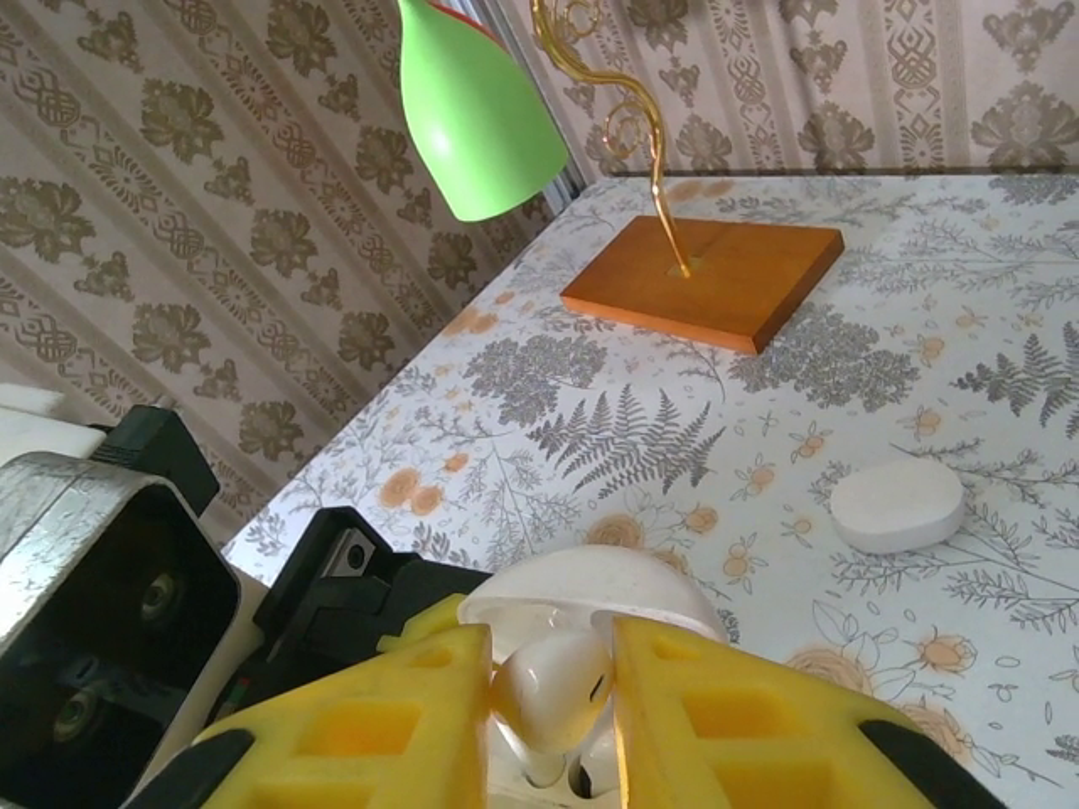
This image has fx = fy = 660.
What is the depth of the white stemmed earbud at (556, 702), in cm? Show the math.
Real size ~ 1.5 cm
Edge pixels: (502, 666), (593, 727)
Size in the image = sqrt((593 - 502)**2 + (727 - 666)**2) = 110 px
Distance from the camera = focal length * real size / size in the image = 660 * 1.5 / 110 = 9.0 cm
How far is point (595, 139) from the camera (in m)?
0.770
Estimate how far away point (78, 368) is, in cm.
58.1
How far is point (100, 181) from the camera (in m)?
0.559
